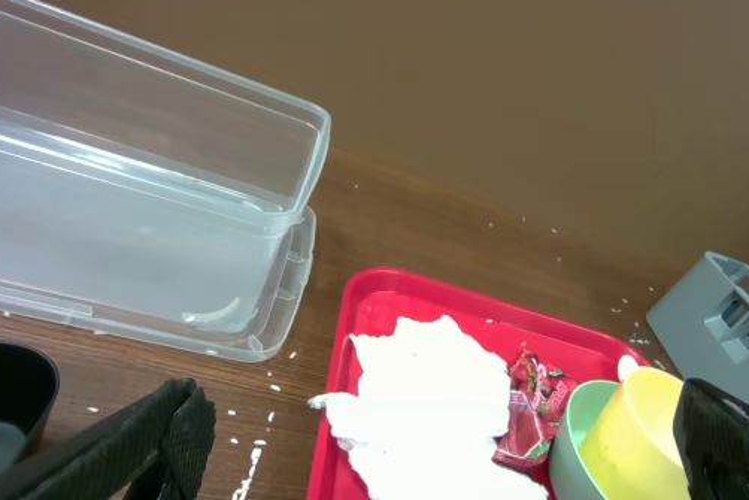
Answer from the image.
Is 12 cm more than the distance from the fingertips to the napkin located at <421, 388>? nope
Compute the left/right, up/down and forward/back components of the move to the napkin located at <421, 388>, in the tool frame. left 1.4 cm; down 16.3 cm; forward 17.3 cm
